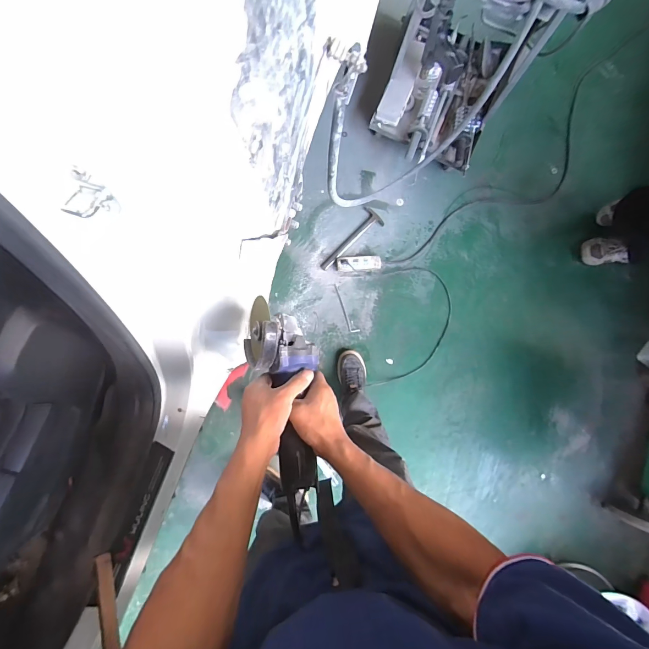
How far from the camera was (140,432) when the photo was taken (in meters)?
0.750

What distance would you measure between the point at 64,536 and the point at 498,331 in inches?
59.77

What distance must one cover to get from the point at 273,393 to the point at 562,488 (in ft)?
4.970

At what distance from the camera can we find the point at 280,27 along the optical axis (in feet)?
1.077

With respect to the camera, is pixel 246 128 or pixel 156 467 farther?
pixel 156 467

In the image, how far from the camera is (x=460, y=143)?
1.292 meters

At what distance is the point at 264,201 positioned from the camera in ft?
1.442

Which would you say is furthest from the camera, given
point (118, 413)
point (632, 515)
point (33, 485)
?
point (632, 515)

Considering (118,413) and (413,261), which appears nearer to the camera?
(118,413)

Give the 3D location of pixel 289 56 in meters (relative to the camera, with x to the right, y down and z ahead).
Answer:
(-0.039, -0.291, 0.362)

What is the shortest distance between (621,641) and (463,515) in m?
1.263

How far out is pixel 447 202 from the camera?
1.437 meters

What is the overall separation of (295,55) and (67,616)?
3.824ft

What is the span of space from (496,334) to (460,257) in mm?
352

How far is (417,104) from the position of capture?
136.3cm

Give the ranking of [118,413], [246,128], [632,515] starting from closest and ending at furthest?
[246,128]
[118,413]
[632,515]

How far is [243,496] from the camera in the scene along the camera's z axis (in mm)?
370

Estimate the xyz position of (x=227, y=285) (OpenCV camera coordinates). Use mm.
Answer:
(-152, -61, 525)

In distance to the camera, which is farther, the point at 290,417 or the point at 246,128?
the point at 290,417

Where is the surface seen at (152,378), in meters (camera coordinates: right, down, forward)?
(-0.335, 0.104, 0.649)

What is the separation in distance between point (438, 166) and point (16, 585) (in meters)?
1.864

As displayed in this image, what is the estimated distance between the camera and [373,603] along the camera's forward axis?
30.7 cm

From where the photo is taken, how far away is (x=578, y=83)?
5.370 ft
